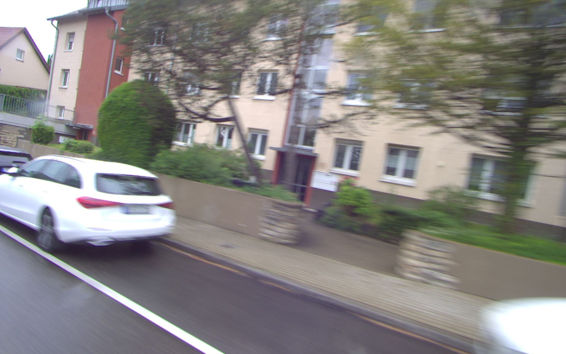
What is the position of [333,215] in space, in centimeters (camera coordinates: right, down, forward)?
(166, 121, 1032)

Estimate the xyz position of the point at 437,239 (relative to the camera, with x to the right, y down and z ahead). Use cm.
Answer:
(255, 100, 522)

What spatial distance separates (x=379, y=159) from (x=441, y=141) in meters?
2.19

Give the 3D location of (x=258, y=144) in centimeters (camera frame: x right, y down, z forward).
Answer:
(-122, -154, 1541)

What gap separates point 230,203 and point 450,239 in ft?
15.5

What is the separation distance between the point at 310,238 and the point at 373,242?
2.11 metres

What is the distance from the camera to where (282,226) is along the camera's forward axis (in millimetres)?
6781

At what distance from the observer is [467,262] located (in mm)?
4954

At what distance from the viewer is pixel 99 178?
478cm

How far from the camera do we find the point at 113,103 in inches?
401

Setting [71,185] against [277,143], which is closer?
[71,185]

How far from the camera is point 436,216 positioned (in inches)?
345

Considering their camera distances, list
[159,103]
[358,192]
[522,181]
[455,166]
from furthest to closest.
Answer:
[455,166], [358,192], [159,103], [522,181]

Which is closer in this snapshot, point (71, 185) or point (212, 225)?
point (71, 185)

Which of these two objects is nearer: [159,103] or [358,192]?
[159,103]

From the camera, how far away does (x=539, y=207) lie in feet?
32.9

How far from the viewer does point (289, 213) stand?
267 inches

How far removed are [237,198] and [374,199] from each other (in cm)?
599

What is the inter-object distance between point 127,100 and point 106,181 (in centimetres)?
596

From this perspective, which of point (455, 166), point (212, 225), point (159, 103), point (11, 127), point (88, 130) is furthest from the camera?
point (88, 130)

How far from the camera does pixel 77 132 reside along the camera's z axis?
2026cm

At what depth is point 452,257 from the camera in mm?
5044

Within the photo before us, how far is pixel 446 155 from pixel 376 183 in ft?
8.52
